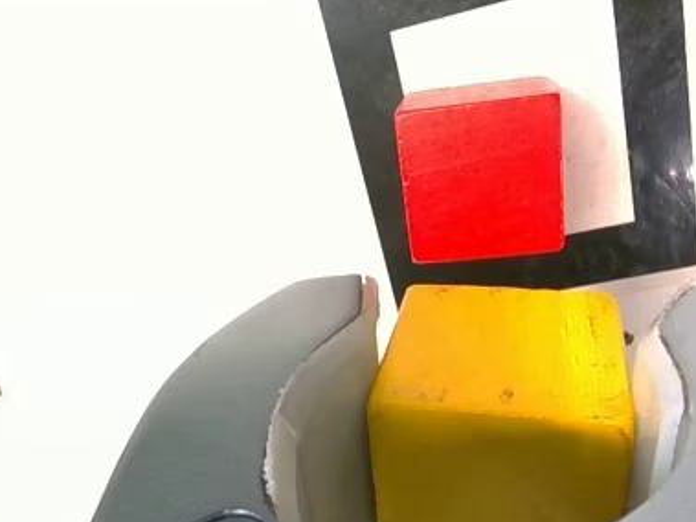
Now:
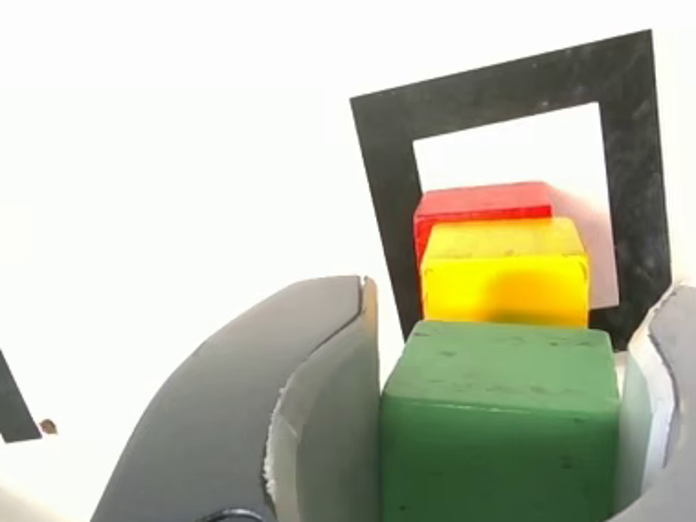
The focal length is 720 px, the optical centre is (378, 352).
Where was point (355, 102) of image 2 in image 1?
out of view
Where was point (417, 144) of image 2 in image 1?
[396, 35]
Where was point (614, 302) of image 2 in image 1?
[629, 219]
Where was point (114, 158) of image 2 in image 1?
[40, 68]
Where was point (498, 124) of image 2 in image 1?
[491, 6]
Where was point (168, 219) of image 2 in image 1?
[108, 139]
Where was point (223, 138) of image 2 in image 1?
[166, 37]
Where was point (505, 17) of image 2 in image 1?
out of view
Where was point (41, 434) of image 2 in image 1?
out of view
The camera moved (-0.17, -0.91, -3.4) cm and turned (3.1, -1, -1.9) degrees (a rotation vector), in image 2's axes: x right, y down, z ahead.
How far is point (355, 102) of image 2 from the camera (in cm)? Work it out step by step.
Match in image 1: out of view, so can't triangulate
Depth by eye: about 24.1 cm
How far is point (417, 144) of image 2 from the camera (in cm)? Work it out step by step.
Match in image 1: (396, 35)
Lens distortion: small
Without the rotation = (396, 35) rotated by (-3.1, 1, 1.9) degrees = (418, 81)
Shift in y = 81 - 144 = -63 px
Pixels from centre = 81 - 352 = -271 px
Depth = (focal length * move down - pixels from centre * move ahead) / shift = (720 * (-0.91) - (-271) * (-3.4)) / (-63) = (-655.2 - 921.4) / (-63) = -1576.6 / (-63) = 25.0 cm
